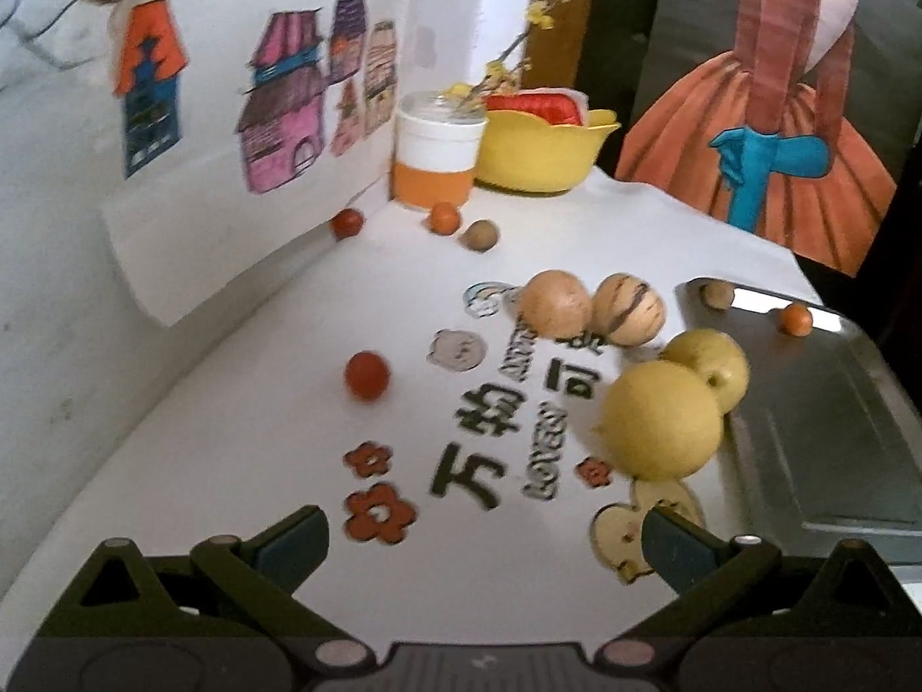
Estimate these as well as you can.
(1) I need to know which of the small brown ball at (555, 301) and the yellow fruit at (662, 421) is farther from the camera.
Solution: the small brown ball
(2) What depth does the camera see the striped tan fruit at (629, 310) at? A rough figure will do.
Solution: approx. 30 cm
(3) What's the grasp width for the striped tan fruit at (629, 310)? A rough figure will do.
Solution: approx. 5 cm
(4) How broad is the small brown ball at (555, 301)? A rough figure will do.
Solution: approx. 5 cm
